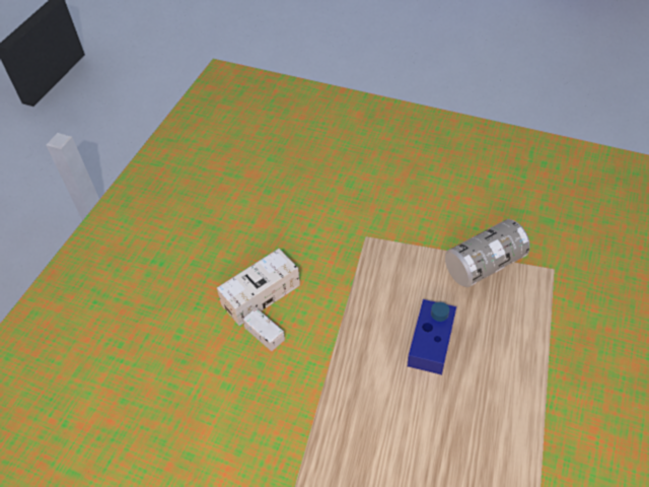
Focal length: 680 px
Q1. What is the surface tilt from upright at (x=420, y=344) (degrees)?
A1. About 90°.

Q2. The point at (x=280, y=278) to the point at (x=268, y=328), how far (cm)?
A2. About 8.0 centimeters.

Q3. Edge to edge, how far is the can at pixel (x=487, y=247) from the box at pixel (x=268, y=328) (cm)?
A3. About 28.2 centimeters.

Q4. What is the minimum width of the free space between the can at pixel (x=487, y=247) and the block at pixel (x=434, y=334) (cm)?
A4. About 5.0 centimeters.

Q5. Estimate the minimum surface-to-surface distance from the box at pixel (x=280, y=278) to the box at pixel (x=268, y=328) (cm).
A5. About 0.6 centimeters.

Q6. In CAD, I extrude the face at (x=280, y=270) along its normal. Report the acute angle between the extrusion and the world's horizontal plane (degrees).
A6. About 89°.

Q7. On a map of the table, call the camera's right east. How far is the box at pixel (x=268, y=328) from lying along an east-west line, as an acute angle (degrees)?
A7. About 44°.

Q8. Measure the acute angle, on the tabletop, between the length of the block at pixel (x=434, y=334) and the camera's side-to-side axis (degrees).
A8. About 73°.

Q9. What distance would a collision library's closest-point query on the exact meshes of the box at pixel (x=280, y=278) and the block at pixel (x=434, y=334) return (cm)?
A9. About 19.7 centimeters.

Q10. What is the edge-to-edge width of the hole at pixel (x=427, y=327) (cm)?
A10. About 1.6 centimeters.

